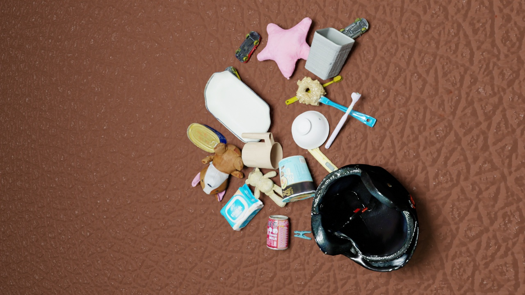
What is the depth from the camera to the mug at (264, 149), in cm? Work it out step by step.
Edges: (242, 151), (282, 151)
Actual size across the line of sight ≈ 12.6 cm
Size in the image = 282 − 242 = 40 px
Focal length ≈ 380 px
Distance = focal length × actual size / size in the image = 380 × 12.6 / 40 = 119.7 cm
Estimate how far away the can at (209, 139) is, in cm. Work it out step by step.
Edges: (191, 123), (225, 143)
Actual size across the line of sight ≈ 13.6 cm
Size in the image = √((225 − 191)² + (143 − 123)²) = 39 px
Distance = focal length × actual size / size in the image = 380 × 13.6 / 39 = 132.5 cm
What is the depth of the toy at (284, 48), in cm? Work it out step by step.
Edges: (257, 59), (311, 20)
Actual size across the line of sight ≈ 20.4 cm
Size in the image = √((311 − 257)² + (59 − 20)²) = 67 px
Distance = focal length × actual size / size in the image = 380 × 20.4 / 67 = 115.7 cm
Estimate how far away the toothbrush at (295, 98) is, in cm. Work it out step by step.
Edges: (285, 103), (342, 76)
Actual size across the line of sight ≈ 19.0 cm
Size in the image = √((342 − 285)² + (103 − 76)²) = 63 px
Distance = focal length × actual size / size in the image = 380 × 19.0 / 63 = 114.6 cm
